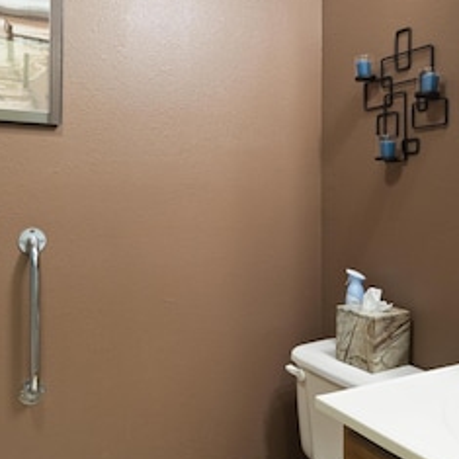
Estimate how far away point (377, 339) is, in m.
1.413
